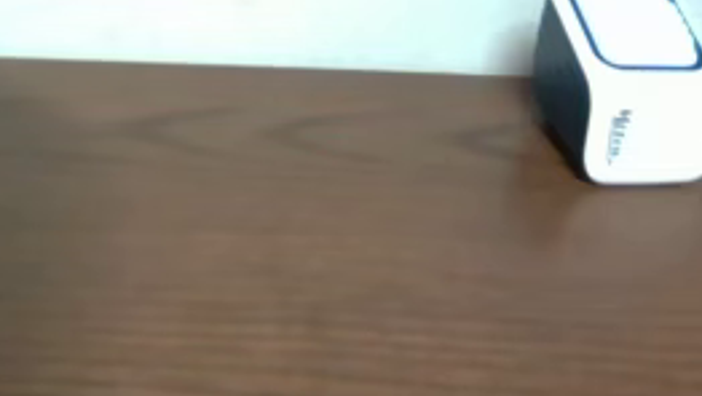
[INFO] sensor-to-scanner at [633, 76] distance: 0.467 metres
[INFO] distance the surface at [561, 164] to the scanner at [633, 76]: 0.074 metres
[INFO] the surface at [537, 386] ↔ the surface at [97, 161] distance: 0.261 metres
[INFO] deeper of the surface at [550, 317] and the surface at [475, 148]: the surface at [475, 148]
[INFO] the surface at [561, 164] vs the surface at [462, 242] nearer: the surface at [462, 242]
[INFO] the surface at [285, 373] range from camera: 0.343 metres
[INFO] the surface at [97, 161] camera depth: 0.471 metres
